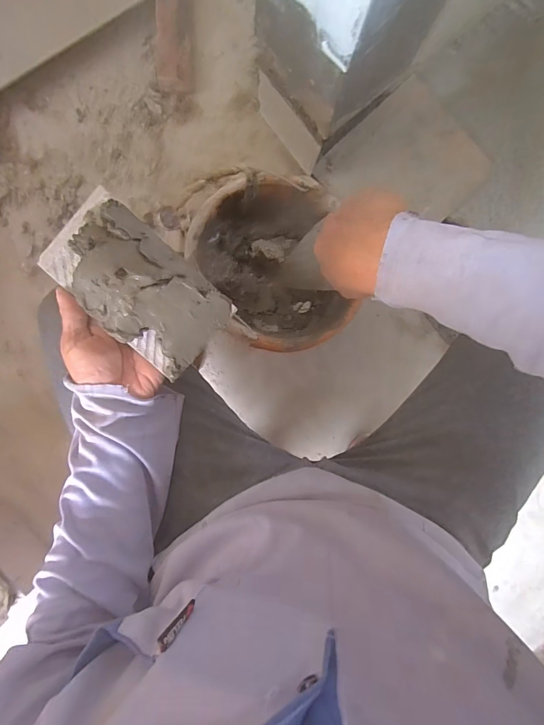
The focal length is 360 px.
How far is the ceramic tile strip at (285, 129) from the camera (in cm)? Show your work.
Endpoints: (258, 70), (310, 175)
Actual size ≈ 20.9 cm
Apparent size = √((310 - 258)² + (175 - 70)²) = 117 px
Distance = focal length × actual size / apparent size = 360 × 20.9 / 117 = 64.3 cm
